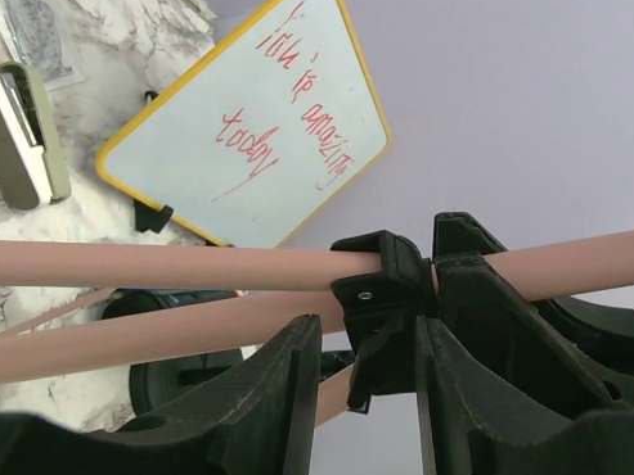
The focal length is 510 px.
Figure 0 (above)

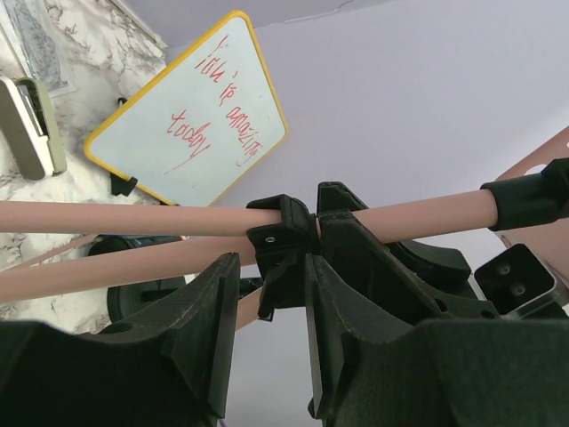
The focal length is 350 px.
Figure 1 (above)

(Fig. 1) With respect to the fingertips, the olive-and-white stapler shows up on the left side of the frame.
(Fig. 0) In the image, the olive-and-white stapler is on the left.
